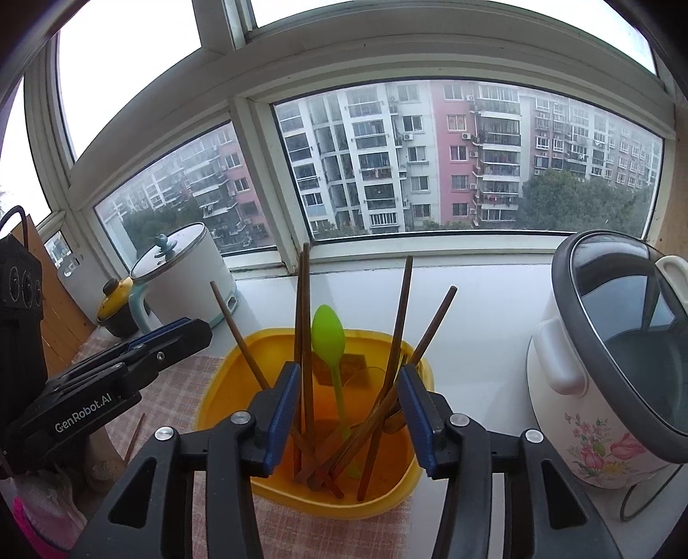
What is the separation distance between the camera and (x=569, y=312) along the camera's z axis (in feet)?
0.455

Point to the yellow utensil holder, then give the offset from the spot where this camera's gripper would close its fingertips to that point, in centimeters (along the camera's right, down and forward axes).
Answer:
(231, 387), offset (-8.6, 2.9, 4.8)

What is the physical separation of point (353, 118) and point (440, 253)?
10.79 inches

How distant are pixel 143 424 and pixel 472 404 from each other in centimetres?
46.7

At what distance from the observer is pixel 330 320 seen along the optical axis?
0.174m

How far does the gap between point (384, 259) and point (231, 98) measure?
38.0 centimetres

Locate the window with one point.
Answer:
(451, 164)

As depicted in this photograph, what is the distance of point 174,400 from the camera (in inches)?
12.64

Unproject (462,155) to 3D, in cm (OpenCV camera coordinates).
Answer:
(18.9, -23.5, 35.7)

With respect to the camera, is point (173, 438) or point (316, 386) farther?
point (316, 386)

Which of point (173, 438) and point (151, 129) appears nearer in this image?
point (173, 438)

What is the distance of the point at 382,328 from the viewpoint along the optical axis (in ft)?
1.180

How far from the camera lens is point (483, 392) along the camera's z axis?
25.6cm

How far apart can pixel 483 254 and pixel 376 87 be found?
337 mm

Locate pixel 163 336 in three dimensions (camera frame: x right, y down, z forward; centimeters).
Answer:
(-10.5, 2.2, 12.5)

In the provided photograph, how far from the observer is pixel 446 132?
0.336 m

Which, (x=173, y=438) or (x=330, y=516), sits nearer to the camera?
(x=173, y=438)

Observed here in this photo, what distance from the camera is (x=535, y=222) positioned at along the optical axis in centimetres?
40.2

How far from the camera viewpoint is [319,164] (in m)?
0.409
